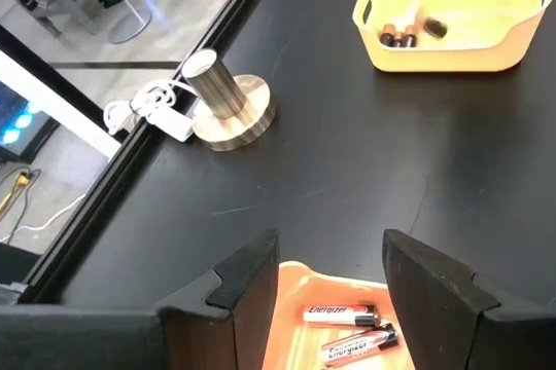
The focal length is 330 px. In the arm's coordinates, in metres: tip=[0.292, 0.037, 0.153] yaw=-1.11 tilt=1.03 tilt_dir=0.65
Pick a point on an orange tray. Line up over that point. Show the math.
Orange tray: pixel (309, 278)
Where the gripper would land: (387, 345)
Error right in the image ≈ -0.043 m
Error up in the image ≈ 0.039 m
Image right, in the arm's axes = (cos(yaw), sin(yaw)) = (cos(-1.11), sin(-1.11)) = (0.445, -0.896)
Image up, in the arm's axes = (-sin(yaw), cos(yaw)) = (0.896, 0.445)
Move = error right × image right + error up × image up = -0.043 × (0.445, -0.896) + 0.039 × (0.896, 0.445) = (0.016, 0.056) m
Goal = tip + move = (0.292, 0.037) + (0.016, 0.056) = (0.308, 0.093) m
Distance to move = √(0.016² + 0.056²) = 0.058 m
Lined up before moving (within 0.02 m)? 0.058 ≥ 0.02, so no
